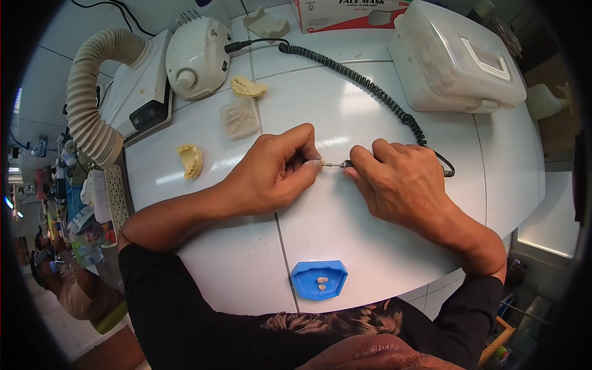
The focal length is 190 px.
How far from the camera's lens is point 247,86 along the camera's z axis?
0.258 metres

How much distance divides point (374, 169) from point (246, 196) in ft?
0.463

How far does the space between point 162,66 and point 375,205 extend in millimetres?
396

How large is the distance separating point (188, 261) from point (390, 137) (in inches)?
16.07

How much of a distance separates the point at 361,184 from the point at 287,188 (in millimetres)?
89

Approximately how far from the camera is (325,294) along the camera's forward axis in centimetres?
25.3

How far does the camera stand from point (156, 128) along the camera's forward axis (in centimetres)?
27.5

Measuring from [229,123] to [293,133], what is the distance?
11.6 cm

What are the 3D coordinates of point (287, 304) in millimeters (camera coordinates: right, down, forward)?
(-18, 211, 269)

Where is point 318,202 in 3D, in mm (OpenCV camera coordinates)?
(29, 32, 262)

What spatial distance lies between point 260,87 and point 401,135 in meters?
0.220

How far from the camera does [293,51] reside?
0.837 ft

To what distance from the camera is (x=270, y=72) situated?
270mm

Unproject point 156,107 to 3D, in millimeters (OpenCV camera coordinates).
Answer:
(-232, -117, 231)

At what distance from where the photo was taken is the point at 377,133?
10.11 inches

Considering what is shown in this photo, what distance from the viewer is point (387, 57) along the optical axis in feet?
0.815

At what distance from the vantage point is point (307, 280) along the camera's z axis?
258mm

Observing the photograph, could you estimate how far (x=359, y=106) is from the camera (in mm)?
259
